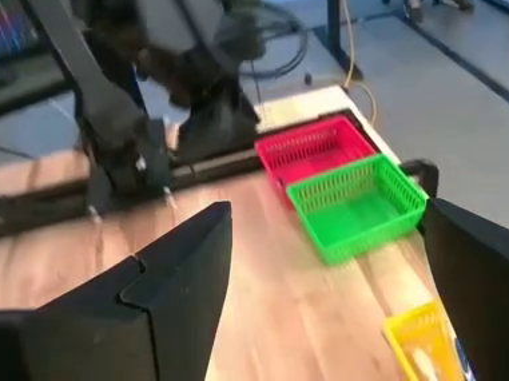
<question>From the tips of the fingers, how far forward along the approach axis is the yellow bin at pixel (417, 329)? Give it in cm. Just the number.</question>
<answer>23.9</answer>
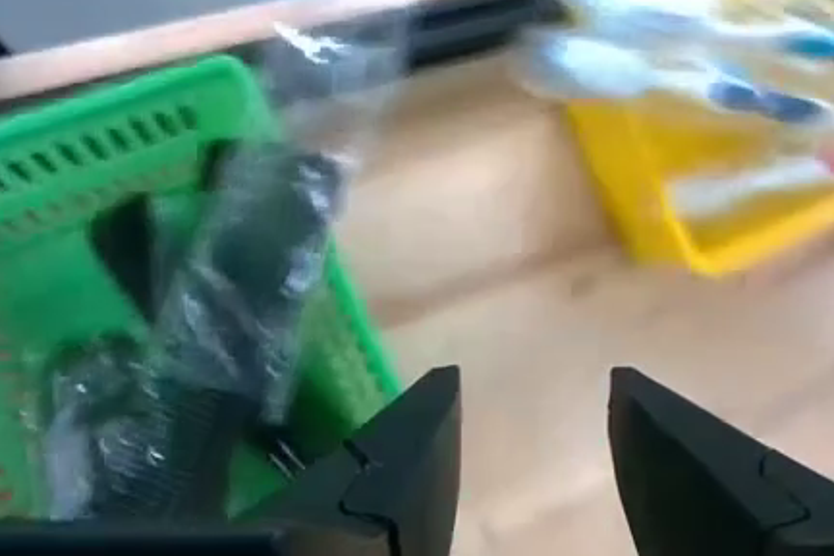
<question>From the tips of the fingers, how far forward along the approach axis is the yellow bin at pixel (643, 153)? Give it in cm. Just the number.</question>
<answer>12.9</answer>
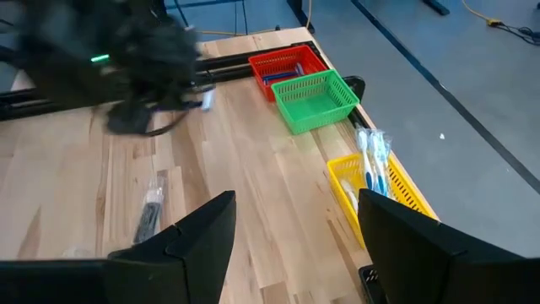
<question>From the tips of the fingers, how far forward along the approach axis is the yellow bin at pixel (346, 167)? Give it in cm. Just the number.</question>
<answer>33.9</answer>
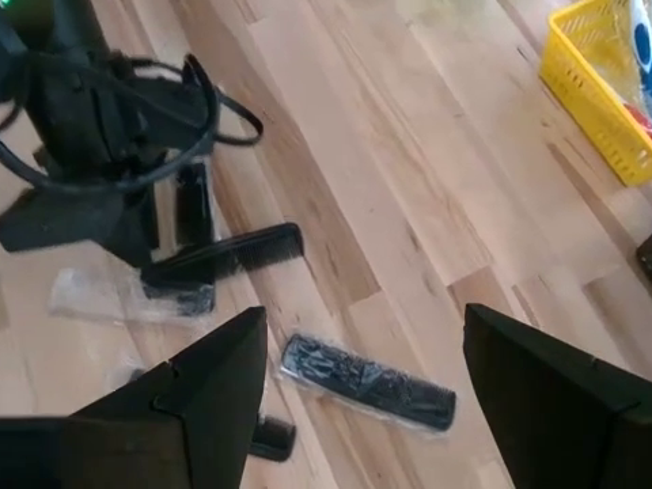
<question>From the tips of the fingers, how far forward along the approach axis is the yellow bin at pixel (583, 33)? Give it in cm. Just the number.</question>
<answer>30.2</answer>
